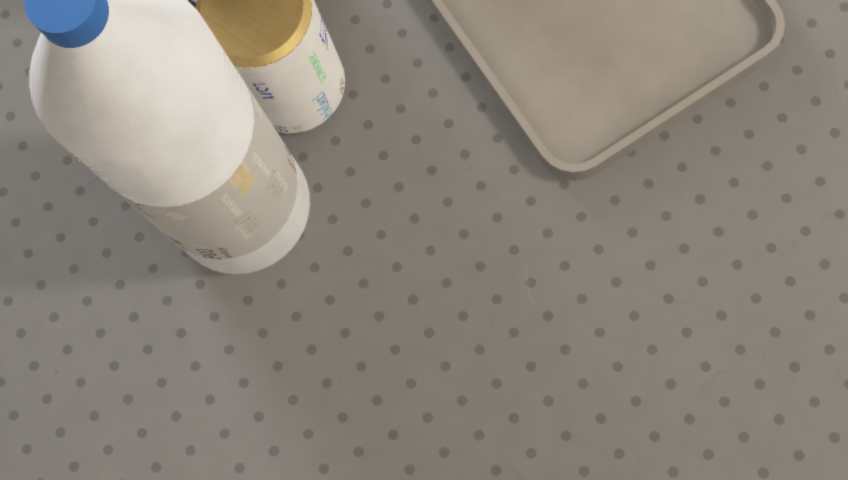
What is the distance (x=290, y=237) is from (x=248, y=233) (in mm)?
59

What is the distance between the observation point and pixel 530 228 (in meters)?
0.829

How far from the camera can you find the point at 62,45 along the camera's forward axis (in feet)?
1.843

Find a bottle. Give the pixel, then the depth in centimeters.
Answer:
[168, 126], 61.1 centimeters

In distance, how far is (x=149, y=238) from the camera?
0.853m

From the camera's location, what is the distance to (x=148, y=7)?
0.598 m

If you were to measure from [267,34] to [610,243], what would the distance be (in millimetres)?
240

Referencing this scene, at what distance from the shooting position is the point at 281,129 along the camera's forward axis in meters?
0.849

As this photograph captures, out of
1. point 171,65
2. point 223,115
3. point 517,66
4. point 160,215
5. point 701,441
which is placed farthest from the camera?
point 517,66

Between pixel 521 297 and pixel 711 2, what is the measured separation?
0.220m

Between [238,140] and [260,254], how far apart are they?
0.148 metres

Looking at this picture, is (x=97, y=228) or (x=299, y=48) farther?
(x=97, y=228)

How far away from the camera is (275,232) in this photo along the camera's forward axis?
2.621 feet

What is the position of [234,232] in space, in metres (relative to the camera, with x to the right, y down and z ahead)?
(-0.105, -0.004, 0.758)

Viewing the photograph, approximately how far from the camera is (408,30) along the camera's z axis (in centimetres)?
86.9

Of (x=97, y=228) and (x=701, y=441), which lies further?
(x=97, y=228)

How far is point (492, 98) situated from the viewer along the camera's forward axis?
85.2cm

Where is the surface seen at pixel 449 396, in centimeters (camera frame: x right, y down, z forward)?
(1.5, 9.3, 80.9)
